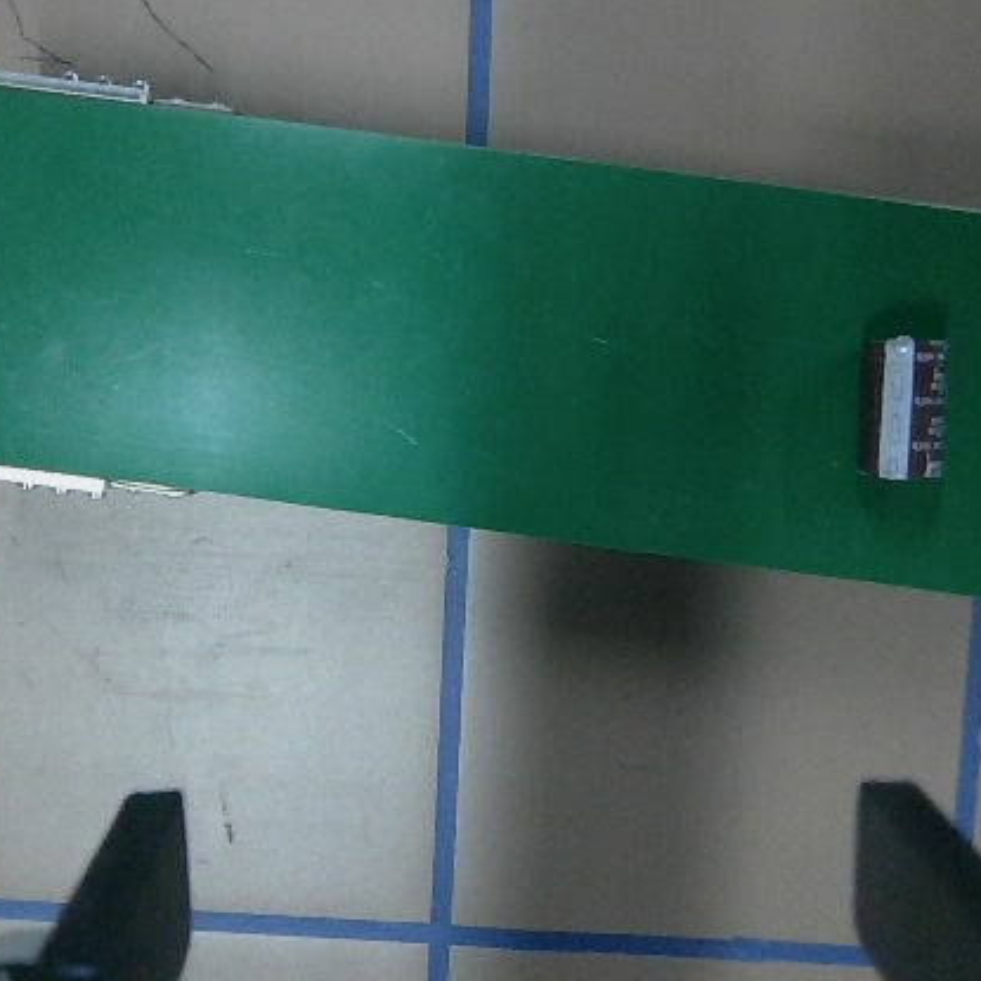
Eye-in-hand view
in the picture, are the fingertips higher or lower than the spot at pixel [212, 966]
Higher.

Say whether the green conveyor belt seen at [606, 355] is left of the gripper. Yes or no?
No.

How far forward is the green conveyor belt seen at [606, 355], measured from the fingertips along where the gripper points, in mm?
277 millimeters.

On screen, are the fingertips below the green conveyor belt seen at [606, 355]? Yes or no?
Yes.

